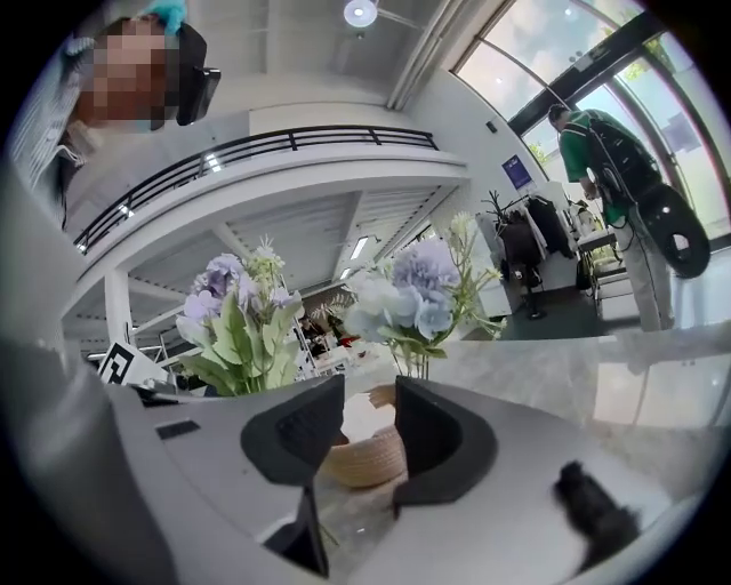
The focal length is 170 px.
1. Camera-to-point (316, 169) range? Measure in metres. Number only.
1.67
2. Can you tell how far point (523, 353) is from the camera? Measure in metres. Number only.
0.34
3. distance from camera to point (244, 223)? Measure in metres. Number only.
2.05
4. Which is nearer to us in this shot, point (392, 223) or point (287, 350)?
point (287, 350)
5. What's the z-distance of point (272, 295) from the camera? Measure in metres. Number only.
0.18
